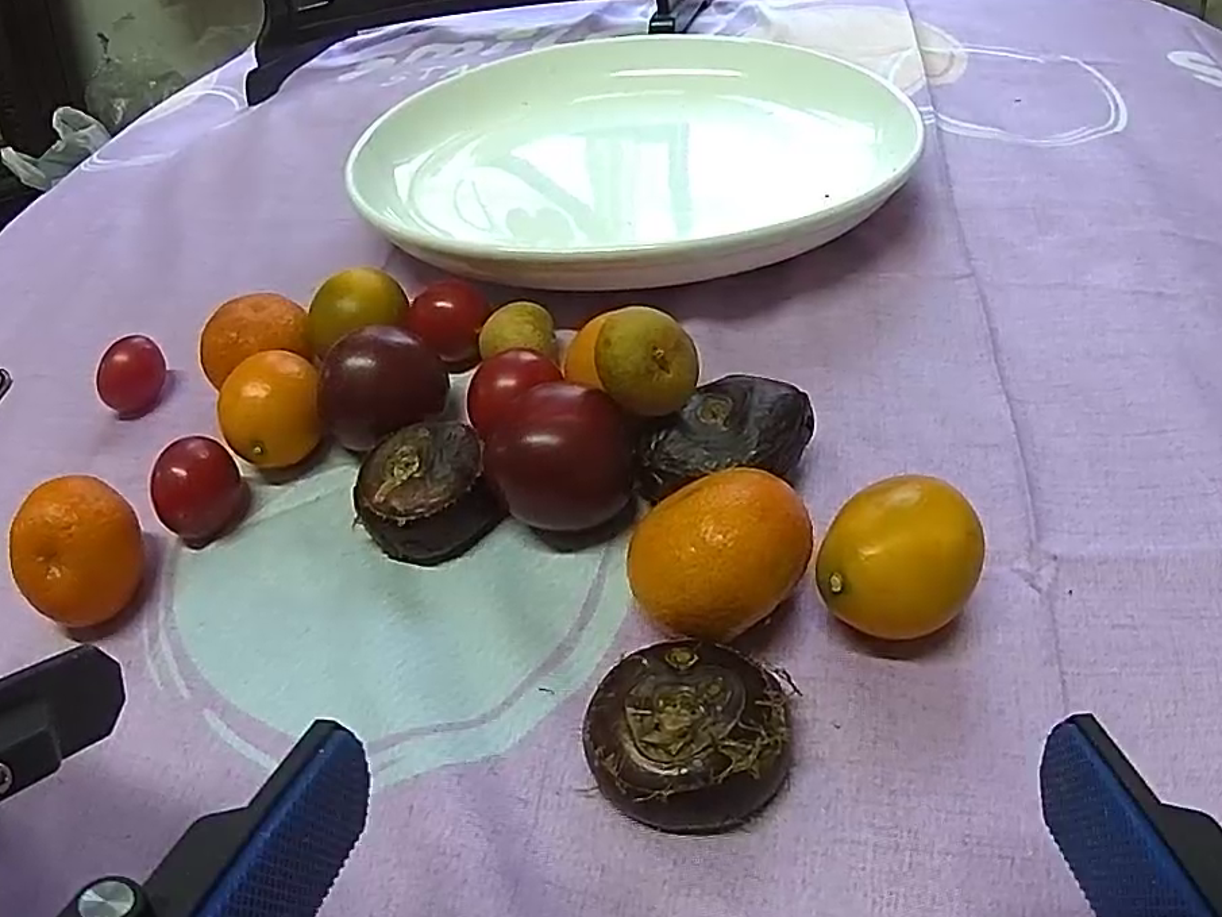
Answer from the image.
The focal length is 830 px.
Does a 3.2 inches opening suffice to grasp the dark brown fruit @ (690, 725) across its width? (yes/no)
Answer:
Yes
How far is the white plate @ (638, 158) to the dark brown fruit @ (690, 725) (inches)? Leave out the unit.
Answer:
11.5
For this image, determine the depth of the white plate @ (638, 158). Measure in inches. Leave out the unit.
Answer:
14.5
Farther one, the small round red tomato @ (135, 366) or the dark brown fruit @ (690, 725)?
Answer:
small round red tomato
